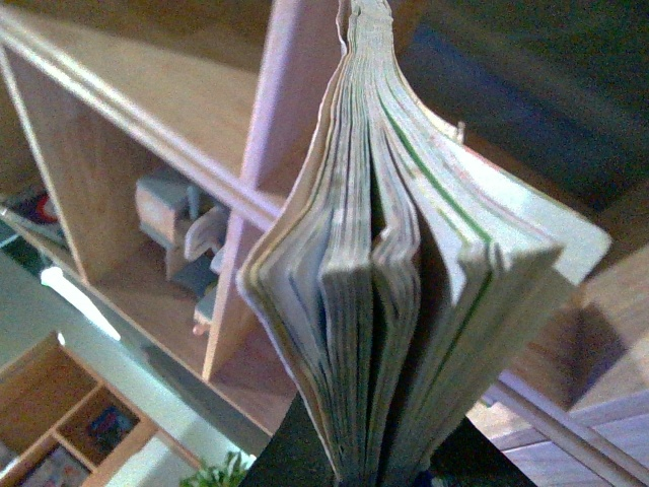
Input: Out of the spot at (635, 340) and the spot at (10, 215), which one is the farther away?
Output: The spot at (10, 215) is further.
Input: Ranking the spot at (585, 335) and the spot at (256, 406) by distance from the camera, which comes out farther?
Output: The more distant is the spot at (256, 406).
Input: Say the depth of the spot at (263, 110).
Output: Around 11.2 inches.
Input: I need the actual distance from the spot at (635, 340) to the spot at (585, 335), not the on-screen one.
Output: 2.7 inches
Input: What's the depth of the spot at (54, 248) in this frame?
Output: Depth: 32.3 inches.
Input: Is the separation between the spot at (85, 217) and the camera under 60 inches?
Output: yes
